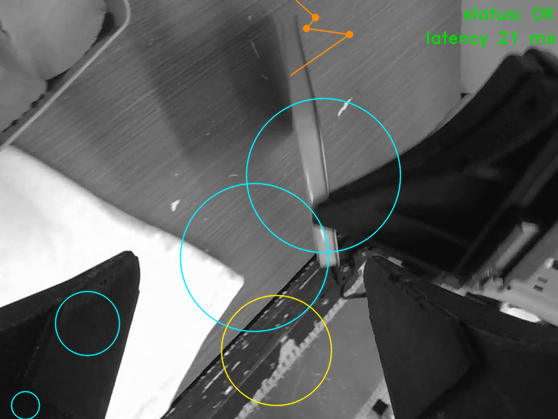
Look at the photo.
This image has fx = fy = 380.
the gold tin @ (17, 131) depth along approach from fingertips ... 7.2 cm.
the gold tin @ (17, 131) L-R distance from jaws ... Left by 11.9 cm.
